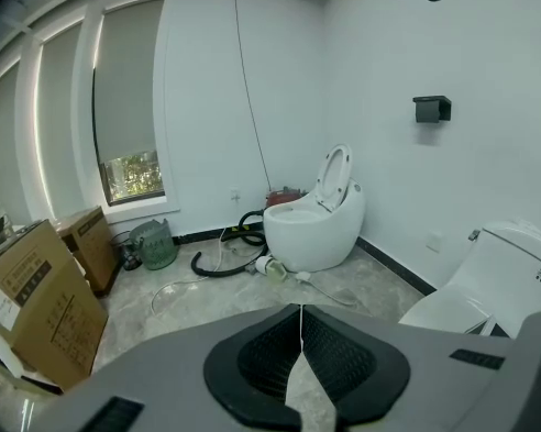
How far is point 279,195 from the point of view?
1.43 m

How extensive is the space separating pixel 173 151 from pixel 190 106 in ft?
1.36

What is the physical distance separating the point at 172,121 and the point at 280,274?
1.53 metres

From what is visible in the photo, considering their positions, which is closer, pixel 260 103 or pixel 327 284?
pixel 327 284

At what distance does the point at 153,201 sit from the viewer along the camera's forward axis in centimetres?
150.7

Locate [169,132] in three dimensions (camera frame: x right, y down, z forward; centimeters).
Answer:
(-89.0, -71.5, 129.3)

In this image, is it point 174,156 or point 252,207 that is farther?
point 252,207

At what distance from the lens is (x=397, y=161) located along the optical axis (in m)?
0.84

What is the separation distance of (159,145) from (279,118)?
1094 mm

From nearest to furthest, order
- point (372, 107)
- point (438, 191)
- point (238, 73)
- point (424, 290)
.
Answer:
point (438, 191) < point (424, 290) < point (372, 107) < point (238, 73)

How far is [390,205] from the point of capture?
3.125 feet

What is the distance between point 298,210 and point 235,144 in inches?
32.93

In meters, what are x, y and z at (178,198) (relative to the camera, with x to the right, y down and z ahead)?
(-0.857, -0.164, 1.493)

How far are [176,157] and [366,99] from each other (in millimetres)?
1626

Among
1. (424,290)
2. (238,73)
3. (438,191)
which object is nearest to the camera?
(438,191)

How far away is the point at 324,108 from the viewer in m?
1.45

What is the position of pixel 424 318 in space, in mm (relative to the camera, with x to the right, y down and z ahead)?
(349, 243, 243)

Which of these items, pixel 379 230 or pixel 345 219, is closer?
pixel 345 219

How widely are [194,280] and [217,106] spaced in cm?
142.1

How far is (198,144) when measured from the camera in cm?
139.1

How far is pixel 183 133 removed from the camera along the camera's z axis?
4.352 feet

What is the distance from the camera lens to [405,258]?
87.5cm

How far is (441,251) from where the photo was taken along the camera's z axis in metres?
0.62
